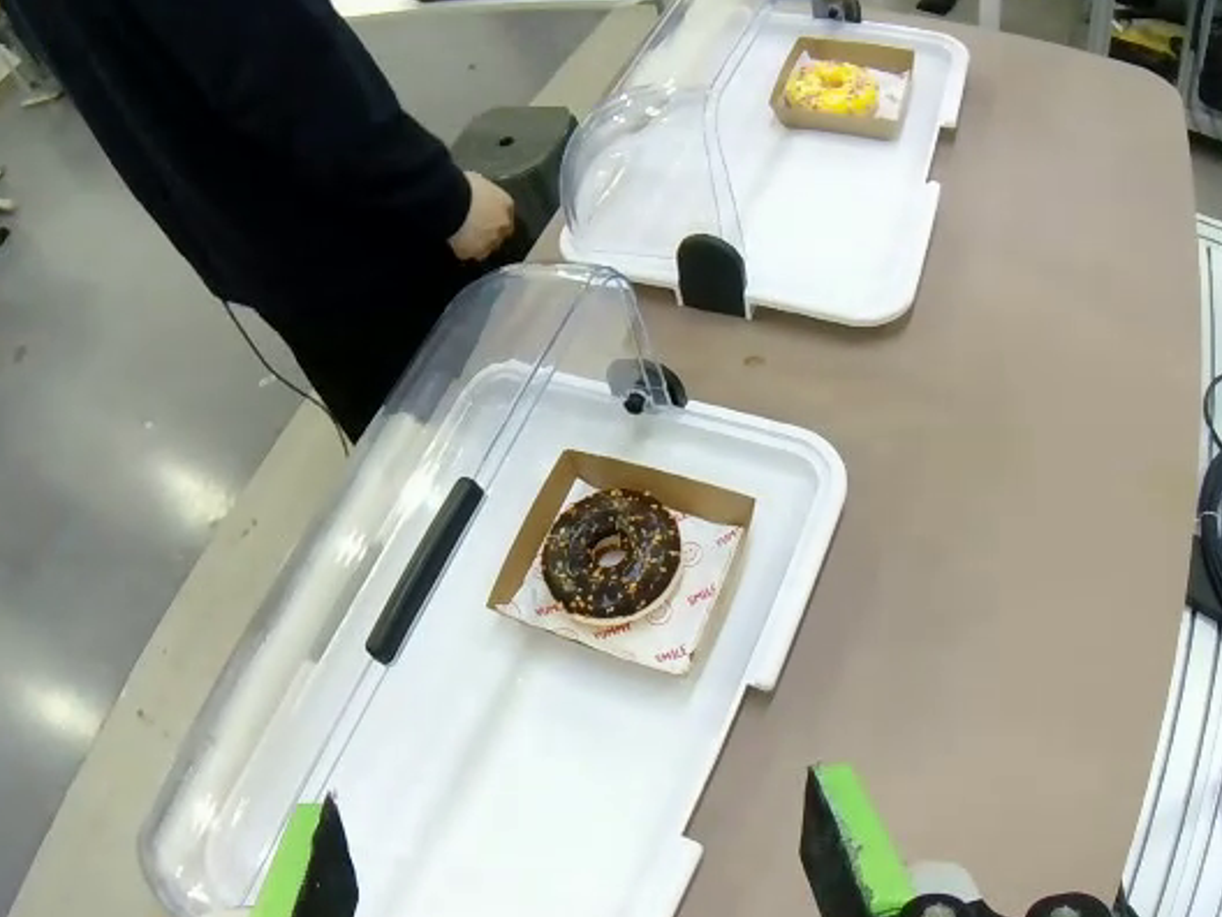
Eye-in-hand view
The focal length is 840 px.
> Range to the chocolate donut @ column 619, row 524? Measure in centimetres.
54.6 centimetres
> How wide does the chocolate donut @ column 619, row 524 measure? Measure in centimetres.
9.0 centimetres
